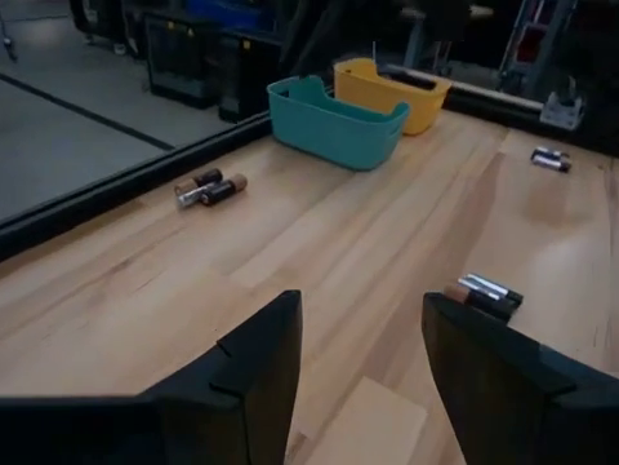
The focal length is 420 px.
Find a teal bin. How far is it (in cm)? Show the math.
Position in the image: (343, 133)
Endpoints: (269, 104), (398, 141)
Apparent size = sqrt((398 - 269)^2 + (141 - 104)^2) = 134 px
Real size: about 15.2 cm
Depth = focal length * real size / apparent size = 420 * 15.2 / 134 = 47.6 cm
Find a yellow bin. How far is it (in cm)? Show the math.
Position in the image: (364, 89)
Endpoints: (334, 81), (438, 110)
Apparent size = sqrt((438 - 334)^2 + (110 - 81)^2) = 108 px
Real size: about 14.7 cm
Depth = focal length * real size / apparent size = 420 * 14.7 / 108 = 57.2 cm
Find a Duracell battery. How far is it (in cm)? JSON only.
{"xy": [226, 187], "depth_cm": 38.5}
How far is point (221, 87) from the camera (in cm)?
265.9
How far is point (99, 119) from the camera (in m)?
2.432
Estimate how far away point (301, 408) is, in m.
0.228
